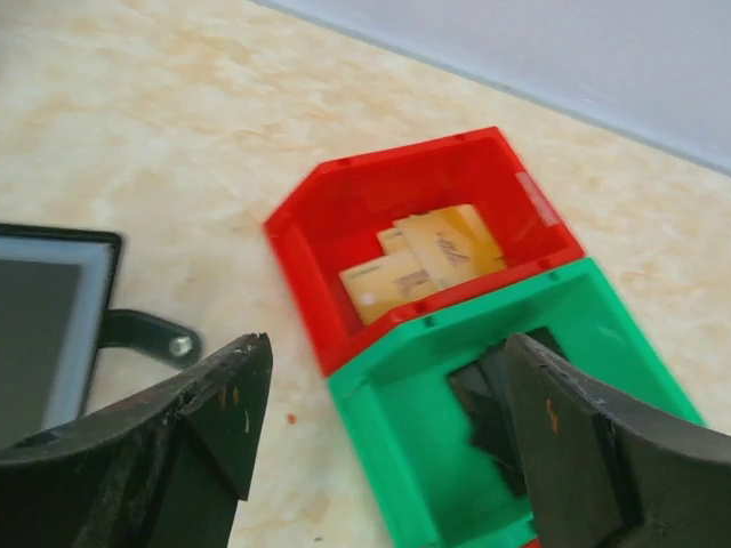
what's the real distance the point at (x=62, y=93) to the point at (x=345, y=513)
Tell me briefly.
approx 40.0 cm
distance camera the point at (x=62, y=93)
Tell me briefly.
Looks like 42.3 cm.
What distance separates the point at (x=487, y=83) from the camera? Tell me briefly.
Around 52.4 cm.
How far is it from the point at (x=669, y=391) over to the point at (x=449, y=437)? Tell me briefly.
Just about 13.4 cm.
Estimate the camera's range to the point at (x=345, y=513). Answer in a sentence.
It's about 29.2 cm away.
